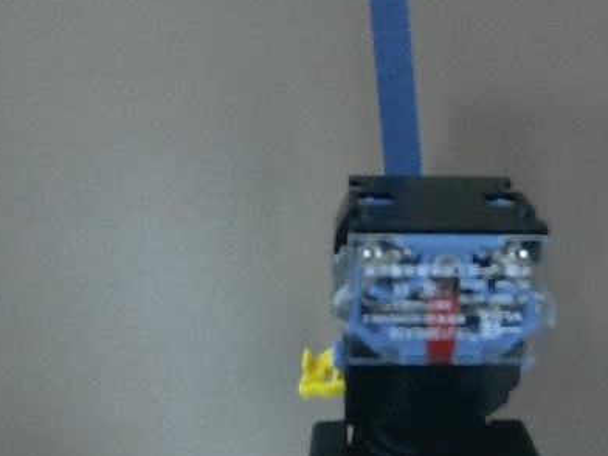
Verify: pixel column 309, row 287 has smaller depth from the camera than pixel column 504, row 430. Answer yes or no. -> no
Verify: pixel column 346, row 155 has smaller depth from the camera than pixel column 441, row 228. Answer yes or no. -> no
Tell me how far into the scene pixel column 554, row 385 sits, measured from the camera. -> roughly 0.190 m
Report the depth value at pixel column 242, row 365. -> roughly 0.203 m
